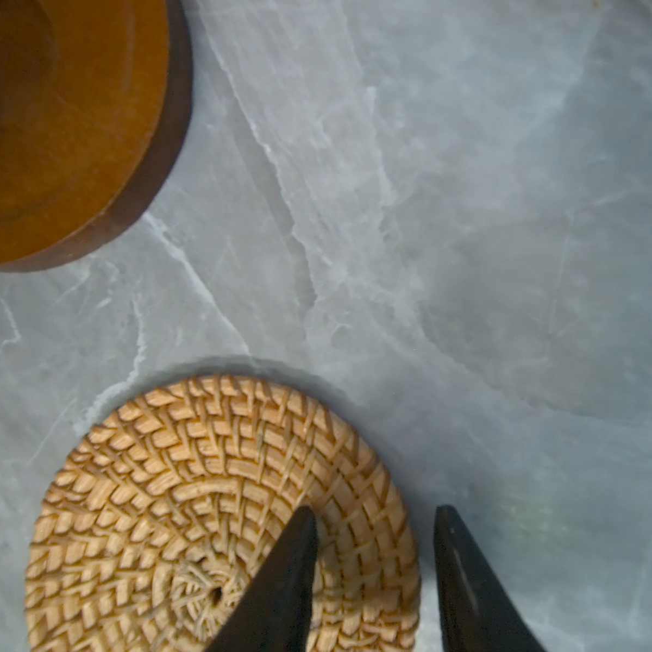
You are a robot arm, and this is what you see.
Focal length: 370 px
Relative to where the hand is now, is the rattan coaster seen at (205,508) left or right?
(1) right
(2) left
2
Depth estimate for the rattan coaster, please.
(1) 4 inches
(2) 3 inches
1
